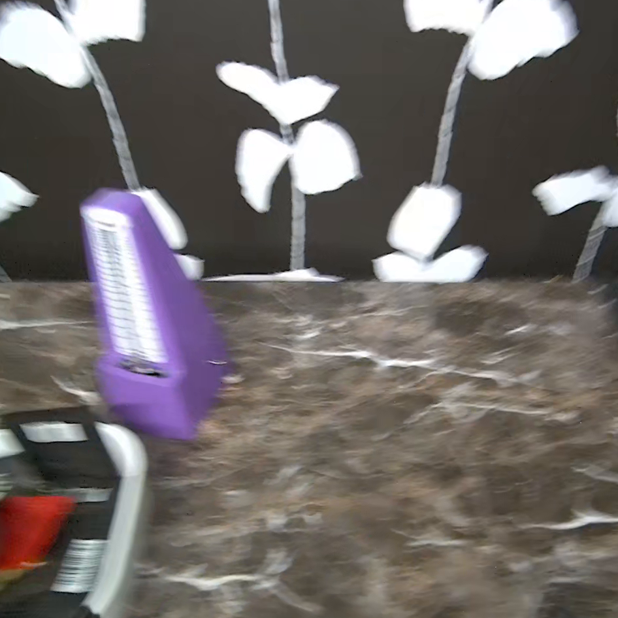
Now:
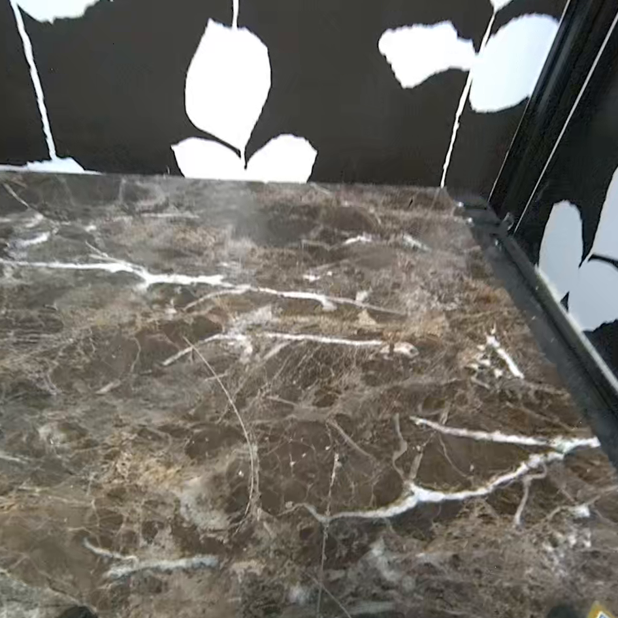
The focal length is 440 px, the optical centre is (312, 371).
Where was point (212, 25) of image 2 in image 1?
[417, 188]
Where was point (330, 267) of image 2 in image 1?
[501, 354]
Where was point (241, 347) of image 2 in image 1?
[453, 413]
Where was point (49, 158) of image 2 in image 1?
[291, 269]
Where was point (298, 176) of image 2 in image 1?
[463, 277]
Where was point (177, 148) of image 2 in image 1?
[376, 261]
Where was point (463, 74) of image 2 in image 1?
[598, 204]
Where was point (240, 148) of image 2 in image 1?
[421, 258]
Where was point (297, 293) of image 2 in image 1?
[481, 374]
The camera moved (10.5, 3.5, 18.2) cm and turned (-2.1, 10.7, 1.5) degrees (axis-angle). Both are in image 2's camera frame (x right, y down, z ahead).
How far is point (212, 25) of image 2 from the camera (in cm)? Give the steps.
In image 1: (417, 188)
Lens distortion: small, but non-square pixels can throw off triangulation
Depth by eye ~ 35.7 cm
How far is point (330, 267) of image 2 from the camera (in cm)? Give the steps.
In image 1: (501, 354)
Lens distortion: small, but non-square pixels can throw off triangulation
Depth by eye ~ 35.6 cm
